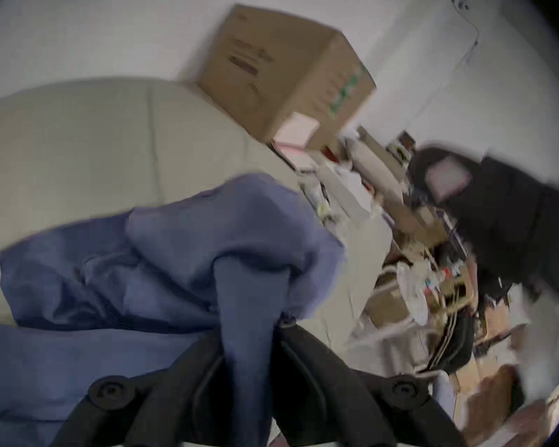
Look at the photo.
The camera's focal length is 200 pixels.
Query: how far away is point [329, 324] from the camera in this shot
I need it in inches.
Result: Around 13.4 inches.
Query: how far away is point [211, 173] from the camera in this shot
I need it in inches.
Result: Around 16.5 inches.
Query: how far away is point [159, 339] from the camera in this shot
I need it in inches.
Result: Around 5.1 inches.
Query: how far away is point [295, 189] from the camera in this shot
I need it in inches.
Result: Around 22.9 inches.
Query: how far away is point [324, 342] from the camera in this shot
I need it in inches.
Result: Around 12.2 inches.
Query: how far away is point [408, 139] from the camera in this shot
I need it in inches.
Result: Around 90.3 inches.
